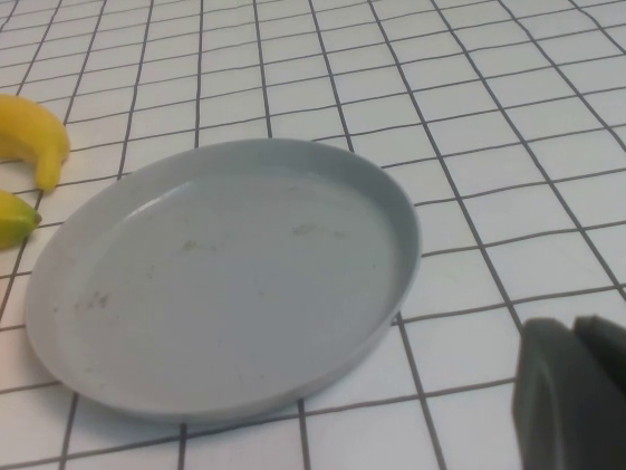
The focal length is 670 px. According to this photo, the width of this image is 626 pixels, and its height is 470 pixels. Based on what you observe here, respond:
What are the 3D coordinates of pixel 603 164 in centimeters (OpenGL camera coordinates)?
(15.5, 3.8, -36.6)

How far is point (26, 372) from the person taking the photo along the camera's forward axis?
31.2 cm

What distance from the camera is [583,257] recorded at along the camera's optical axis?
0.316m

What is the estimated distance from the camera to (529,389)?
0.113 metres

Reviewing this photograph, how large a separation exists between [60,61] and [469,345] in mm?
443

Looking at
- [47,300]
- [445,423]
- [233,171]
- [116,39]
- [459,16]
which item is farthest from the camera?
[116,39]

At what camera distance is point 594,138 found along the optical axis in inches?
15.12

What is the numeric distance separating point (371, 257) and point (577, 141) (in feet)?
0.476

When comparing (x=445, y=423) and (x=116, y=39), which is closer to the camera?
(x=445, y=423)

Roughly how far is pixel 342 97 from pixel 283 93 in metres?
0.044

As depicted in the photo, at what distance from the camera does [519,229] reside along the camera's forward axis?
0.337 m

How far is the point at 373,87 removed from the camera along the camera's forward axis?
0.466 meters

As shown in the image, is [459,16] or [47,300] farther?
[459,16]

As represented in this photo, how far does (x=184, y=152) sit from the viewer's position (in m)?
0.402

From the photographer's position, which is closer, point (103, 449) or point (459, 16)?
point (103, 449)

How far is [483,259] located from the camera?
1.066 ft

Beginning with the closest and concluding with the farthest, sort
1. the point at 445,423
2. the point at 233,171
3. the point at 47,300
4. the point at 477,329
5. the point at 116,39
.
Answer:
the point at 445,423 → the point at 477,329 → the point at 47,300 → the point at 233,171 → the point at 116,39

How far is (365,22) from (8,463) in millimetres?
411

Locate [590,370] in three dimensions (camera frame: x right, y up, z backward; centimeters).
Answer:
(3.9, -1.9, -9.5)

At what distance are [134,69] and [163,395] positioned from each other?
331 mm

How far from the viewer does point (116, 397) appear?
0.291m

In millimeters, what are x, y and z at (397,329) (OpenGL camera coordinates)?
(38, -42, -299)

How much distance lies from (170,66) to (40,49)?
0.146m
